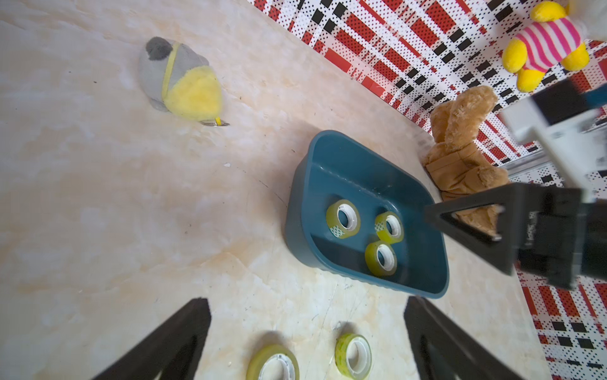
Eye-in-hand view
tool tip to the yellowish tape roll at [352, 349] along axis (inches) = 3
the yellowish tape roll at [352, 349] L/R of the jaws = right
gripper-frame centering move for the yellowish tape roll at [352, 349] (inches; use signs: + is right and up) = [2, -7]
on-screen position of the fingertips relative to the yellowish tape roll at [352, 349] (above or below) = above
